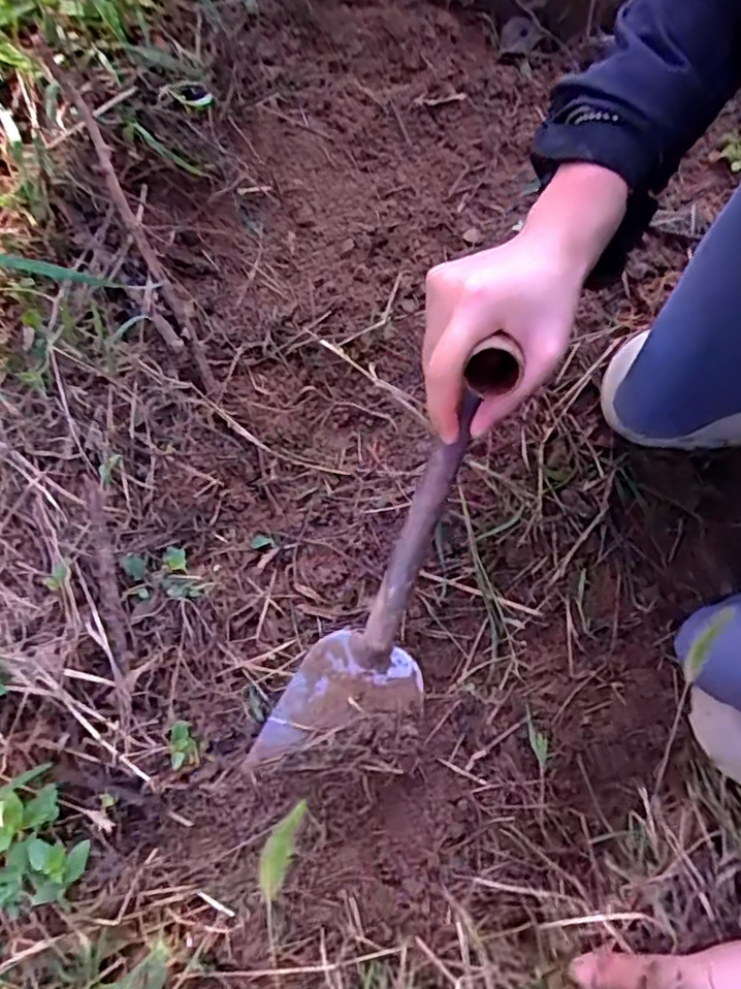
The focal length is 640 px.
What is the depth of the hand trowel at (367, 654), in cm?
37.8
